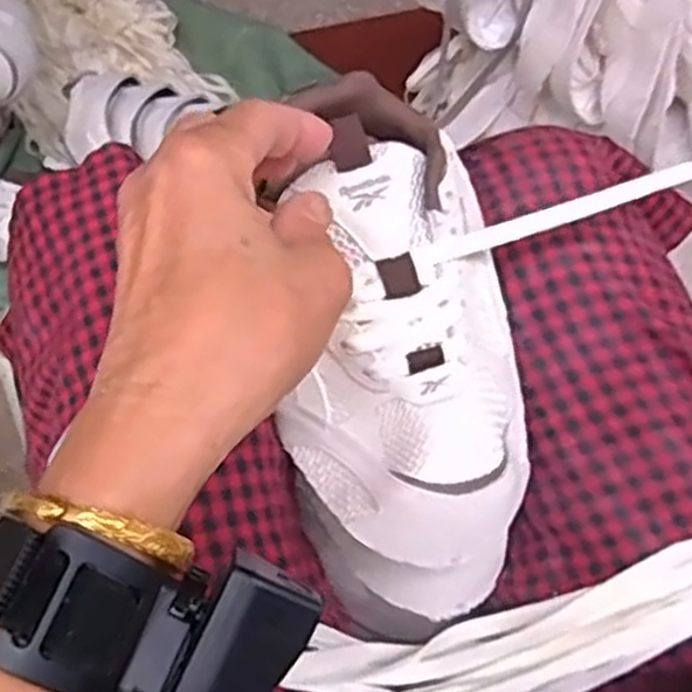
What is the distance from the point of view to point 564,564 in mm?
405

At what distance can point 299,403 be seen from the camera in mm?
391

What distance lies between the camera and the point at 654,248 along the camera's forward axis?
0.448 metres

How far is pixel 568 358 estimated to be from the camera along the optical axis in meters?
0.417

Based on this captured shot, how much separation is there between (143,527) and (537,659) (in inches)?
8.42

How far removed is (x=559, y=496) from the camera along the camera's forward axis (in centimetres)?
41.2

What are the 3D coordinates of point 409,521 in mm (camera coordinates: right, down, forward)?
(24, 69, 359)

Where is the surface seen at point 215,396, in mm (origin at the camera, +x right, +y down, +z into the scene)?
(-35, 13, 234)

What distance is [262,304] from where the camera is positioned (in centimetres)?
24.7

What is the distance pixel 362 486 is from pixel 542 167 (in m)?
0.186

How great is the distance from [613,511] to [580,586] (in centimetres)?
3.5

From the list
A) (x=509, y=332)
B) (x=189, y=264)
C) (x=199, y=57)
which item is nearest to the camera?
(x=189, y=264)

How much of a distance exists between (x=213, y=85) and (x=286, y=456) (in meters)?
0.785

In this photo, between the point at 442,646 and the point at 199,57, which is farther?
the point at 199,57

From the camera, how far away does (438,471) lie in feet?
1.184

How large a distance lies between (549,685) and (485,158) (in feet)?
0.814

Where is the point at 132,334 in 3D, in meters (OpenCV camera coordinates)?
(-0.060, -0.003, 0.244)

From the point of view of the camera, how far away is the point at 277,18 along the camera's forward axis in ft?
4.035

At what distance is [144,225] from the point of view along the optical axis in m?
0.259

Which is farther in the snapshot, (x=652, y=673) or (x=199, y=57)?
(x=199, y=57)

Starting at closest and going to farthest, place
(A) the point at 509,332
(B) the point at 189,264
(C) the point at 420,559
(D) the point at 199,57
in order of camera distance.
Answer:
(B) the point at 189,264 → (C) the point at 420,559 → (A) the point at 509,332 → (D) the point at 199,57

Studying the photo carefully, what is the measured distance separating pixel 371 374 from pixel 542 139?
0.167 meters

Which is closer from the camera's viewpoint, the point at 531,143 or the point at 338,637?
the point at 338,637
